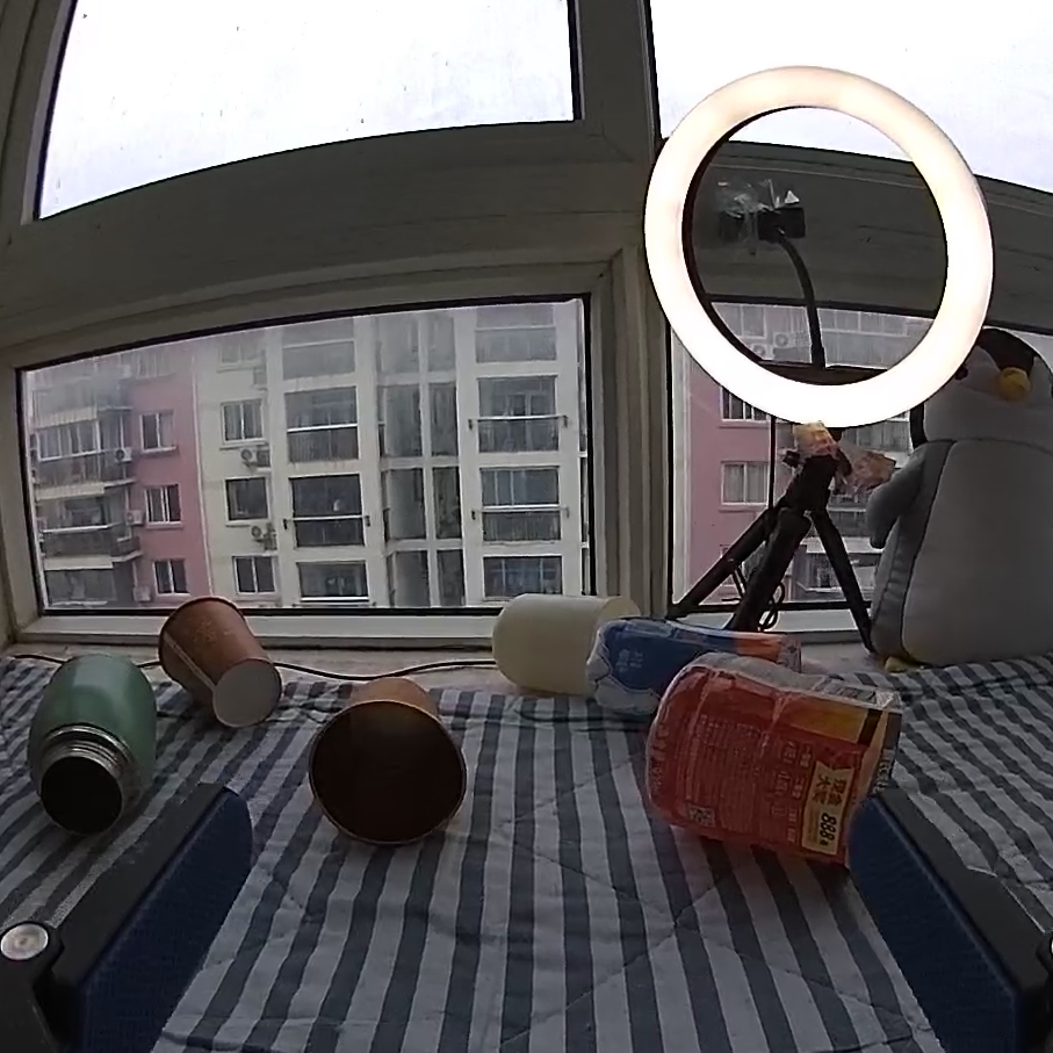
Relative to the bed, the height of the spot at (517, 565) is 5 cm.
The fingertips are 13 cm off the bed.
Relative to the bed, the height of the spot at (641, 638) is 6 cm.
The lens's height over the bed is 20 cm.
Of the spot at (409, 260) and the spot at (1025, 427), the spot at (1025, 427) is lower.
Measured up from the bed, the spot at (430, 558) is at 6 cm.
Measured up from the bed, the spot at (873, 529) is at 10 cm.
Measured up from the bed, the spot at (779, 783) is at 5 cm.
